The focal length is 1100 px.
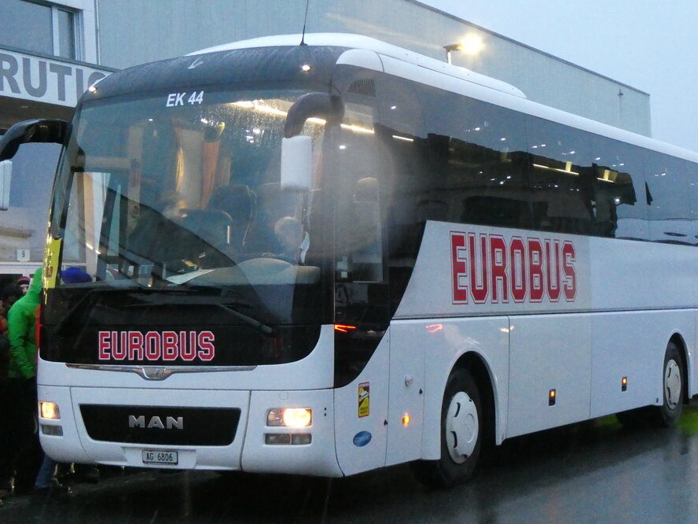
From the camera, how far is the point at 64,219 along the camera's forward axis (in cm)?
847

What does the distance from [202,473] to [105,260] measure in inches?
124

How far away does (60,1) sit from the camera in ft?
60.3

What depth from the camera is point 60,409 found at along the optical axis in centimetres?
818

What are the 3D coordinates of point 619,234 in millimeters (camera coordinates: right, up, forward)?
(3052, 315, 12377)

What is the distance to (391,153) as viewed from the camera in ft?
27.6

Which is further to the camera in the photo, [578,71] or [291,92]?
[578,71]

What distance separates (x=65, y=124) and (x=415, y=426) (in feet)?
12.3

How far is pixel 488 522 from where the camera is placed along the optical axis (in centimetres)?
789

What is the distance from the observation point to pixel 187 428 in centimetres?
767

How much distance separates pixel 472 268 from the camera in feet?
30.7

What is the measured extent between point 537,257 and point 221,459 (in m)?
4.16

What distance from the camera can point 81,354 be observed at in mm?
8098

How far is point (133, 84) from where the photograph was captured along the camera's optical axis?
8.55m

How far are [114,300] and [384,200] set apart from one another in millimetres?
2112

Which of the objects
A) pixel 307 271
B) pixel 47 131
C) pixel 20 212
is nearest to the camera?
pixel 307 271

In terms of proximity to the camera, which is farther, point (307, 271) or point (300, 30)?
point (300, 30)

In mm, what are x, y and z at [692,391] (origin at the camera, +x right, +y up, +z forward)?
(4535, -1709, 14468)

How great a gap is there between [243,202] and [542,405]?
4250mm

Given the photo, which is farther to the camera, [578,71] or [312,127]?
[578,71]

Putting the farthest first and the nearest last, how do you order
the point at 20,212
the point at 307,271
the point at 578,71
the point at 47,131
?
the point at 578,71 > the point at 20,212 > the point at 47,131 > the point at 307,271

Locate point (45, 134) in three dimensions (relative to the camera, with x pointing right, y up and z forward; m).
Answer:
(-2.46, 1.03, 8.96)

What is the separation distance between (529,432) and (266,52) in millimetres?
4405
